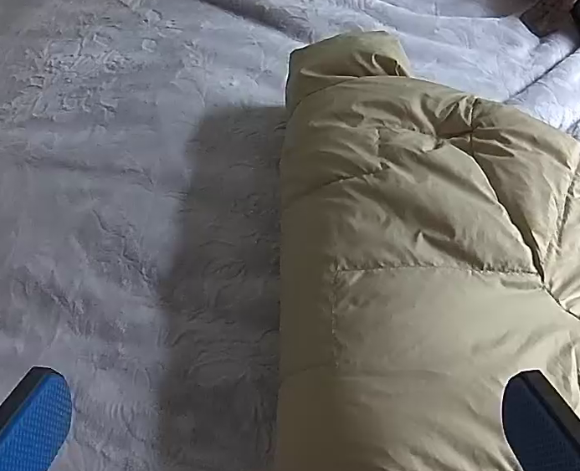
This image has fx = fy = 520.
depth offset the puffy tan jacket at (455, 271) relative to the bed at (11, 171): -0.194 meters.
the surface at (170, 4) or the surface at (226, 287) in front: The surface at (226, 287).
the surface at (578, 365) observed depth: 0.290 meters.
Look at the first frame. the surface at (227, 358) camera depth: 0.411 meters.
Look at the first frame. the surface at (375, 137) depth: 0.384 meters.
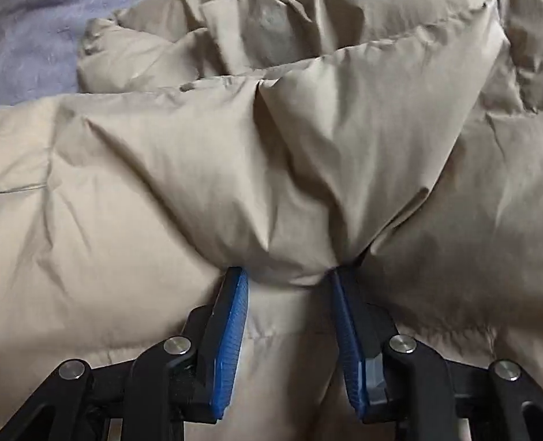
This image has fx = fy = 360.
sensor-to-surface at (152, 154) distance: 0.105 meters.
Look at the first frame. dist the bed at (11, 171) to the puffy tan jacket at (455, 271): 0.466 meters.
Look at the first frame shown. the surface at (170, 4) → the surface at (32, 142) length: 0.293 meters.
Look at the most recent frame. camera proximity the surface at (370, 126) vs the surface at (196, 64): The surface at (370, 126).
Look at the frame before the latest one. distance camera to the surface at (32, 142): 0.536 meters.
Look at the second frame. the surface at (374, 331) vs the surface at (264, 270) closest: The surface at (374, 331).
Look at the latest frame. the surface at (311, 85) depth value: 0.096 meters.
